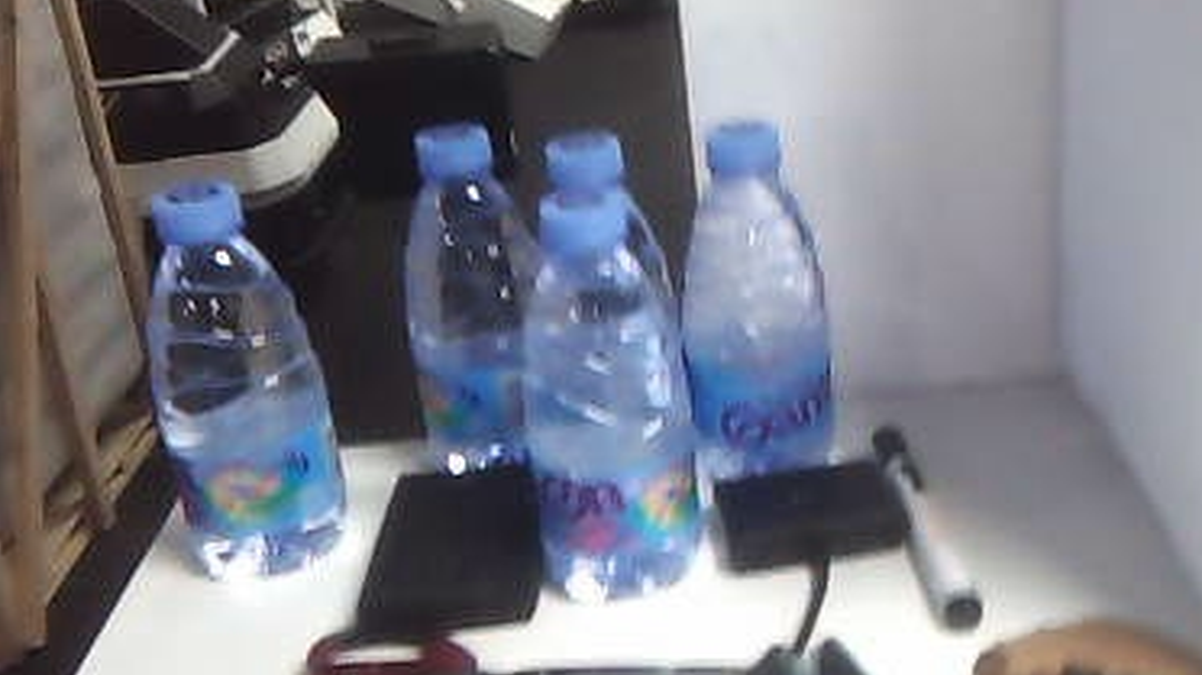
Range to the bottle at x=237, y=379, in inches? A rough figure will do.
Approximately 24 in
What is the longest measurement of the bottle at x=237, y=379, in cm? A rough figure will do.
Approximately 17 cm
